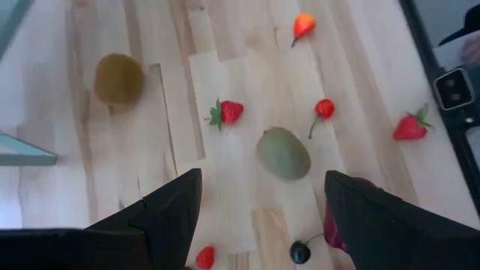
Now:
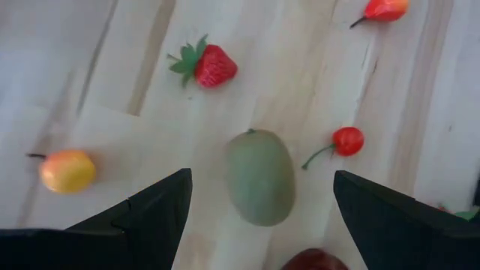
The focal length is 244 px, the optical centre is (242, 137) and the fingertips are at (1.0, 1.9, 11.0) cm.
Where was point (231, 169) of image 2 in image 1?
[265, 157]
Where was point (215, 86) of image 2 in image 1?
[236, 120]
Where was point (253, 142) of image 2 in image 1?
[270, 137]
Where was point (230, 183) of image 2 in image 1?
[269, 164]
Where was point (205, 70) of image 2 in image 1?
[227, 115]
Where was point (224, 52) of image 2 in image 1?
[231, 101]
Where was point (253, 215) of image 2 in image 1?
[289, 173]
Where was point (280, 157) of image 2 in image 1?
[287, 136]
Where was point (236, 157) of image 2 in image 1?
[264, 150]
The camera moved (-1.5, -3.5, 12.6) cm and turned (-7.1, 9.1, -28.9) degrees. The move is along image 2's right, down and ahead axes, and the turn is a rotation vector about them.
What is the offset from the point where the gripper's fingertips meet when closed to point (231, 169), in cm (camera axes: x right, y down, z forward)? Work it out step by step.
In image 1: (265, 157)
Lens distortion: small
With the camera's turn undone = (265, 157) rotated by (7.1, -9.1, 28.9) degrees = (223, 127)
Shift in y = 127 − 169 = -42 px
Pixels from centre = 127 − 137 = -10 px
Depth = (focal length × move down − pixels from centre × move ahead) ÷ shift = (244 × (-3.5) − (-10) × 12.6) ÷ (-42) = (-854 − (-126)) ÷ (-42) = -728 ÷ (-42) = 17.3 cm
Right of the camera = (x − centre x) × depth ÷ focal length = (231 − 242) × 17.3 ÷ 244 = -0.8 cm
Down from the camera = (y − centre y) × depth ÷ focal length = (169 − 137) × 17.3 ÷ 244 = 2.3 cm
Offset = (right, down, depth) − fingertips = (-0.8, 2.3, 17.3) − (1.0, 1.9, 11.0) = (-1.8, 0.4, 6.3) cm
Between the fingers? no
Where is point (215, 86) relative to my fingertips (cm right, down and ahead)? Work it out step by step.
In image 1: (236, 120)
Lens distortion: small
With the camera's turn undone = (236, 120) rotated by (7.1, -9.1, 28.9) degrees = (215, 79)
Shift in y = 79 − 86 = -7 px, too small to triangulate
Estimated depth ≈ 18.4 cm
Right of the camera = (x − centre x) × depth ÷ focal length = (215 − 242) × 18.4 ÷ 244 = -2.0 cm
Down from the camera = (y − centre y) × depth ÷ focal length = (86 − 137) × 18.4 ÷ 244 = -3.8 cm
Offset = (right, down, depth) − fingertips = (-2.0, -3.8, 18.4) − (1.0, 1.9, 11.0) = (-3.0, -5.7, 7.4) cm
Between the fingers? no
